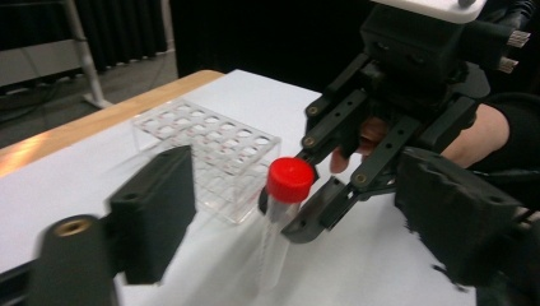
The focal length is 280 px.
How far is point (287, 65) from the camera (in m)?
1.143
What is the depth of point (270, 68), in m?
1.229
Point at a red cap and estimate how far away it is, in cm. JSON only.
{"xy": [291, 175], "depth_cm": 12.5}
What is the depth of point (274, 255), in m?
0.158
